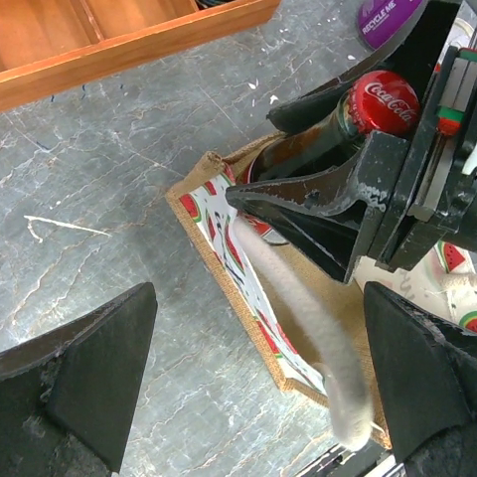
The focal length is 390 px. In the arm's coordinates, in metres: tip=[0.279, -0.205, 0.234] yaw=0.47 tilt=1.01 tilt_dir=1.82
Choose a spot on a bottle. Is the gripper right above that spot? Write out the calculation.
Bottle: pixel (382, 103)
Where the gripper would land: (184, 280)
Error right in the picture ≈ 0.039 m
Error up in the picture ≈ 0.065 m
Picture right, in the arm's axes = (cos(yaw), sin(yaw)) = (cos(0.47), sin(0.47)) = (0.892, 0.453)
Picture up, in the arm's axes = (-sin(yaw), cos(yaw)) = (-0.453, 0.892)
Move = error right × picture right + error up × picture up = 0.039 × (0.892, 0.453) + 0.065 × (-0.453, 0.892) = (0.005, 0.076) m
Goal = tip + move = (0.279, -0.205) + (0.005, 0.076) = (0.284, -0.129) m
Distance to move = √(0.005² + 0.076²) = 0.076 m
Lined up (within 0.02 m)? 0.076 ≥ 0.02, so no
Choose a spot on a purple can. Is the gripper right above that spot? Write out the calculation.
Purple can: pixel (382, 17)
Where the gripper would land: (184, 280)
Error right in the picture ≈ 0.192 m
Error up in the picture ≈ 0.265 m
Picture right, in the arm's axes = (cos(yaw), sin(yaw)) = (cos(0.47), sin(0.47)) = (0.892, 0.453)
Picture up, in the arm's axes = (-sin(yaw), cos(yaw)) = (-0.453, 0.892)
Move = error right × picture right + error up × picture up = 0.192 × (0.892, 0.453) + 0.265 × (-0.453, 0.892) = (0.051, 0.323) m
Goal = tip + move = (0.279, -0.205) + (0.051, 0.323) = (0.330, 0.118) m
Distance to move = √(0.051² + 0.323²) = 0.327 m
Lined up (within 0.02 m)? 0.327 ≥ 0.02, so no
